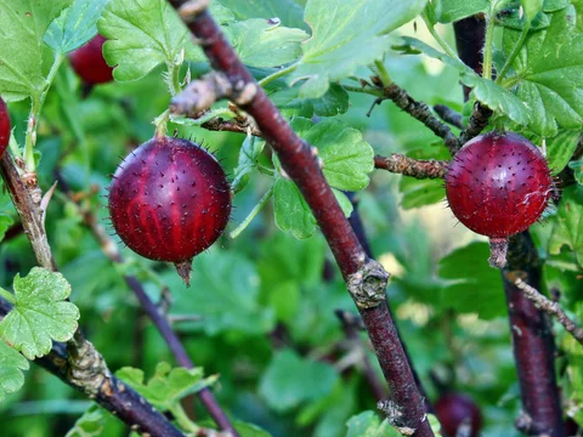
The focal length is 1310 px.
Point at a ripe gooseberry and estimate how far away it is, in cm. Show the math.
Location: (170, 202)
Edge pixels: (163, 137), (186, 283)
Size in pixels = √((186 - 163)² + (283 - 137)²) = 148 px
Physical size ≈ 2.1 cm
Distance = focal length × physical size / size in pixels = 1310 × 2.1 / 148 = 18.6 cm
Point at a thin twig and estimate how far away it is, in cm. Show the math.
Location: (412, 166)
Edge pixels: (375, 162), (447, 170)
Size in pixels = √((447 - 375)² + (170 - 162)²) = 72 px
Physical size ≈ 1.1 cm
Distance = focal length × physical size / size in pixels = 1310 × 1.1 / 72 = 20.0 cm
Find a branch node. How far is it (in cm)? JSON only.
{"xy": [368, 284], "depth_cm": 17.6}
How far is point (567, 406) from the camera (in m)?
0.240
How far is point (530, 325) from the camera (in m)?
0.234
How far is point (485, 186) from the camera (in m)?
0.187
